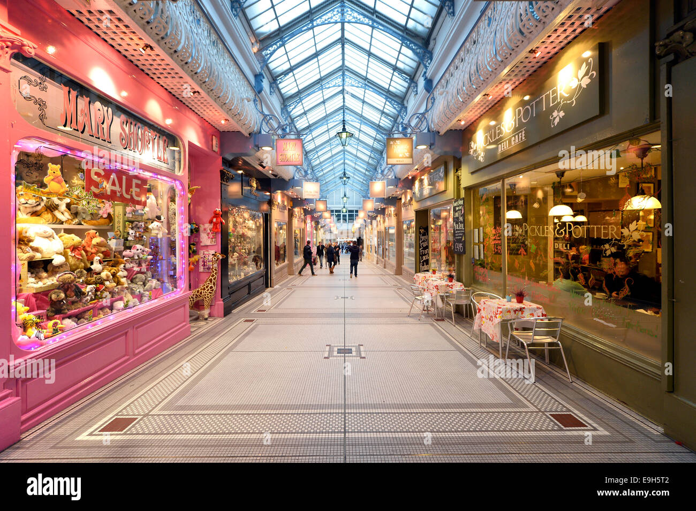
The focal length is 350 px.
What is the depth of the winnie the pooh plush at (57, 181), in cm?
349.0
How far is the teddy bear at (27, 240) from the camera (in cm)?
312.1
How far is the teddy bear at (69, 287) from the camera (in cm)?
362.5
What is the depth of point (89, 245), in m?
3.969
